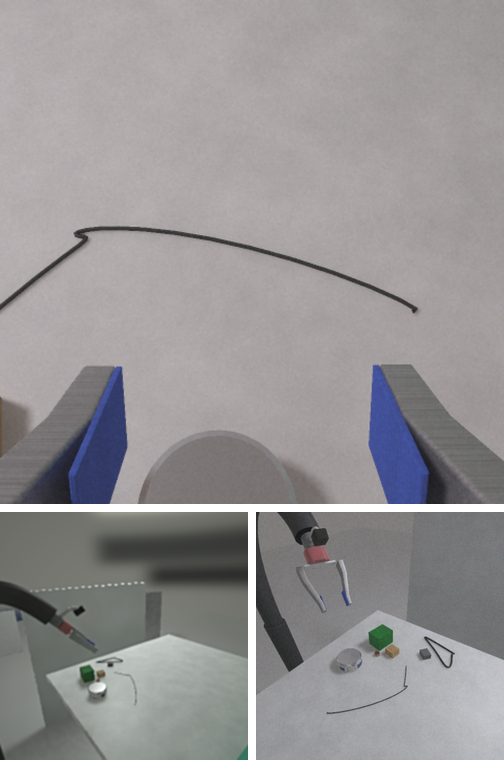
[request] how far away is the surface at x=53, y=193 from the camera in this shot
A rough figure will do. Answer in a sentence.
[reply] From the viewpoint of this photo, the surface at x=53, y=193 is 0.45 meters away.
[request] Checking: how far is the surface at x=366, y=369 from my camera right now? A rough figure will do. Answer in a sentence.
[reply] The surface at x=366, y=369 sits 0.40 meters from the camera.
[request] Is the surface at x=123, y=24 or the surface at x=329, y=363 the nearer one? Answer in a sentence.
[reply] Depth-wise, of the surface at x=123, y=24 and the surface at x=329, y=363, the nearer is the surface at x=329, y=363.
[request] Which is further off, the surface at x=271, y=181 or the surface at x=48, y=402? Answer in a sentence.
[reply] Of the surface at x=271, y=181 and the surface at x=48, y=402, the one with the larger depth is the surface at x=271, y=181.
